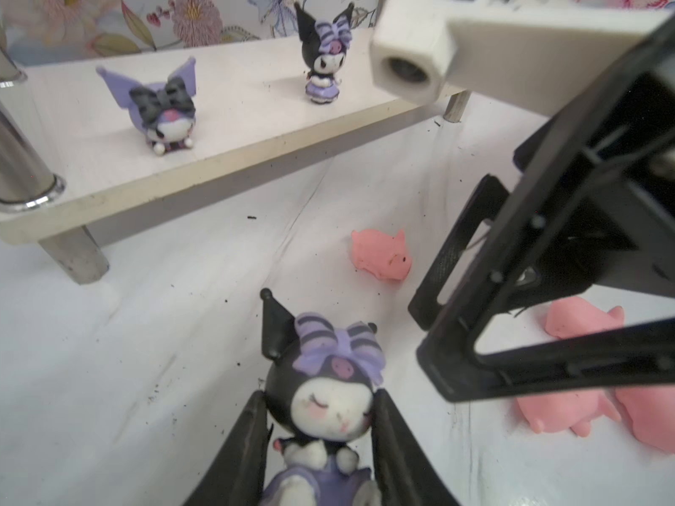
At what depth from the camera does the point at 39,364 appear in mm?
151

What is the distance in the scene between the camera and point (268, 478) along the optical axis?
0.140 m

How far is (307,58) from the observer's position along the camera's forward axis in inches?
8.86

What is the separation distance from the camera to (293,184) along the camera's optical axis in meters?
0.281

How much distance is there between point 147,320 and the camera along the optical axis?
6.88 inches

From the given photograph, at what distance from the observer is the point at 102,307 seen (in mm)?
175

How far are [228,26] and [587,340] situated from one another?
681 millimetres

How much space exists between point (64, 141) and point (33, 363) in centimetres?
12.7

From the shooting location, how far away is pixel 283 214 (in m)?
0.253

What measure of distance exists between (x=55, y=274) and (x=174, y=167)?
113 millimetres

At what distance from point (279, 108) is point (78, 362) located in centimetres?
21.7

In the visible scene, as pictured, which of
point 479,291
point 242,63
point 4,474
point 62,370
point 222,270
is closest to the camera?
point 479,291

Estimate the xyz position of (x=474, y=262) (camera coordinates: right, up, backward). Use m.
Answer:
(0.037, -0.002, -0.080)

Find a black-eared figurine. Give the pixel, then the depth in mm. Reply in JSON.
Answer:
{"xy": [328, 407], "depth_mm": 82}

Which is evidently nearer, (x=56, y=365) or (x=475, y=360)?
(x=475, y=360)

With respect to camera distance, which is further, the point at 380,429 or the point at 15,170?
the point at 15,170

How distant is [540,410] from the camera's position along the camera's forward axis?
0.160 m

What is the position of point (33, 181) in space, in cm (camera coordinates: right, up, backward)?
(-15.4, 3.4, -13.3)
